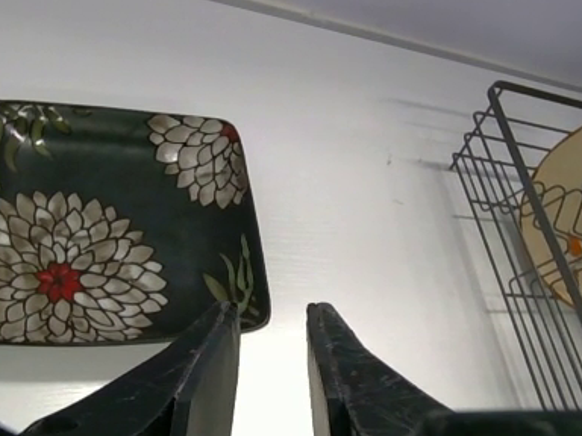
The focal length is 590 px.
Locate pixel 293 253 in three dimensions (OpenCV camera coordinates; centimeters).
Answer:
(0.2, 3.0, 50.1)

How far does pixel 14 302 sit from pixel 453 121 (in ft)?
1.765

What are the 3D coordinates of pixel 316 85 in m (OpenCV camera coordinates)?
(0.027, -0.141, 0.640)

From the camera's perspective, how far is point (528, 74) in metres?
0.886

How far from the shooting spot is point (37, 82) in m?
0.484

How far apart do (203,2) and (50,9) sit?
0.163 m

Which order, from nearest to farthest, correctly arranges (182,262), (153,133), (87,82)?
(182,262), (153,133), (87,82)

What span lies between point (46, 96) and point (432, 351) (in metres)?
0.385

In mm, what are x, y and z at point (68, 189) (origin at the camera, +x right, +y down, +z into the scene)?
(-156, -19, 419)

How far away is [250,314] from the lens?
0.404m

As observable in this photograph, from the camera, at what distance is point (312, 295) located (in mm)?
486

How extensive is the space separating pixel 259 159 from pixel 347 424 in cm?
47.8

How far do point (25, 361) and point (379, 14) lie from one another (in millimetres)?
594

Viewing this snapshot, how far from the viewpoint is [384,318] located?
0.506 meters

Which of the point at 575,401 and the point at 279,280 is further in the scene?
the point at 575,401

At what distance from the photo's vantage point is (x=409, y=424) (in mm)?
73

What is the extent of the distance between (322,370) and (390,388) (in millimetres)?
15

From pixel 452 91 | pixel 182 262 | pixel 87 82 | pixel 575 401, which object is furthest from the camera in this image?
pixel 452 91

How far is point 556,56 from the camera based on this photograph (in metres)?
0.884

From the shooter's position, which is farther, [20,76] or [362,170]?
[362,170]

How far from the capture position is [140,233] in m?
0.423

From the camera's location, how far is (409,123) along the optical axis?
67.6 cm
